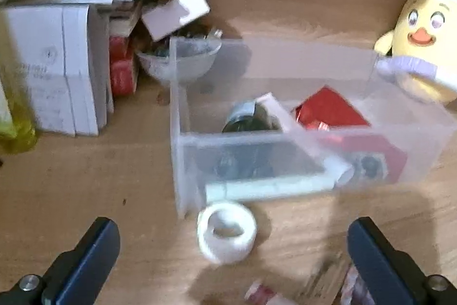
<question>If the yellow bunny-eared plush is towed to the right on screen, is it being pulled toward the white tape roll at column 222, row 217?</question>
<answer>no</answer>
<question>If this photo were flipped left to right, would the yellow bunny-eared plush appear to the right or left of the white tape roll?</question>
<answer>left</answer>
